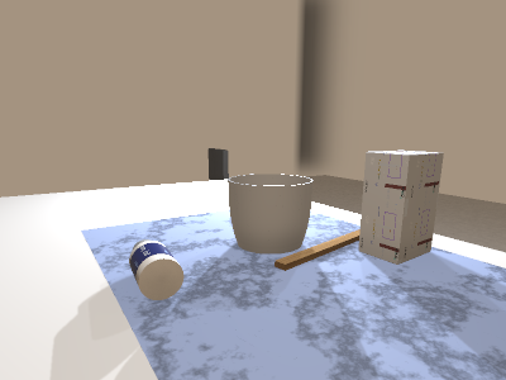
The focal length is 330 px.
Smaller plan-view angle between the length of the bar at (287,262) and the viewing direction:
48 deg
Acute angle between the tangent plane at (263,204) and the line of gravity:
2 deg
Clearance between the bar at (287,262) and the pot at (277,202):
2 cm
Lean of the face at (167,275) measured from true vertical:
0 deg
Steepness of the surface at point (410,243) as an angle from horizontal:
90 deg
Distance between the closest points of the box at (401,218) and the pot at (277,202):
7 cm
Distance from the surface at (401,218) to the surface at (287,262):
15 cm
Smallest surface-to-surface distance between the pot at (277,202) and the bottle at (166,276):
11 cm
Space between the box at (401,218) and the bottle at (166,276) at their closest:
25 cm
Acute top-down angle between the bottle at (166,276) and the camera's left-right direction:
63 deg
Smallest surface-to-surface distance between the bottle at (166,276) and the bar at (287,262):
12 cm
